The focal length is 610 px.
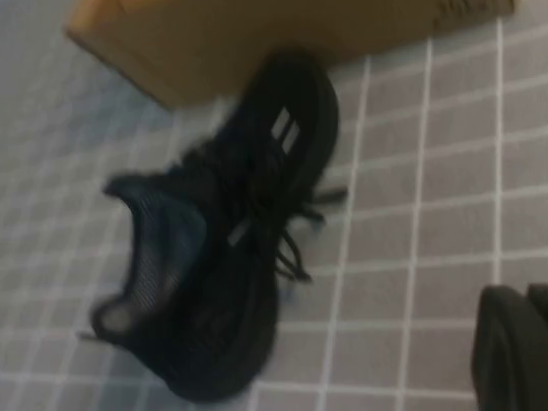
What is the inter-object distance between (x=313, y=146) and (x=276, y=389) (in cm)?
16.3

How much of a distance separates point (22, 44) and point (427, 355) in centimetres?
76.3

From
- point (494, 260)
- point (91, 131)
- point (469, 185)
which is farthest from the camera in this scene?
point (91, 131)

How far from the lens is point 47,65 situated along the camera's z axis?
79.1 cm

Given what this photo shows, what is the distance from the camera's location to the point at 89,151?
2.058ft

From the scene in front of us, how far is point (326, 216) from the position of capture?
41.2cm

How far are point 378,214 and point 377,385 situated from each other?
0.354 ft

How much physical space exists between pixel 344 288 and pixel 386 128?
119mm

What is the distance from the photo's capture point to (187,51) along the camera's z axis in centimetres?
48.8

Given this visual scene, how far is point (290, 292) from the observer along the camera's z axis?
39.8 centimetres

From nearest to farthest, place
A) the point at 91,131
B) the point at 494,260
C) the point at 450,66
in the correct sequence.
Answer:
the point at 494,260
the point at 450,66
the point at 91,131

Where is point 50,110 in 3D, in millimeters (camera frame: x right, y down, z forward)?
(-260, -111, 723)

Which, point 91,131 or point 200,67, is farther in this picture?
point 91,131

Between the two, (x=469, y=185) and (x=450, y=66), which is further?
(x=450, y=66)

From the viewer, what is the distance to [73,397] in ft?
1.526

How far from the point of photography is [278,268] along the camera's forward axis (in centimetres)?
40.6

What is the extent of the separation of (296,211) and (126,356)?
170mm

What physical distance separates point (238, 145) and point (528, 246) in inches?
8.49

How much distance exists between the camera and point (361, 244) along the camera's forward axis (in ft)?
1.263

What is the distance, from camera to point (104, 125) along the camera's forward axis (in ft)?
2.090

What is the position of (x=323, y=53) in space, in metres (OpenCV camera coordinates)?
(0.038, -0.116, 0.468)

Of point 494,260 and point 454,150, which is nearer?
point 494,260

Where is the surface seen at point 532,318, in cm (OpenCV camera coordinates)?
(4.2, 1.8, 9.9)
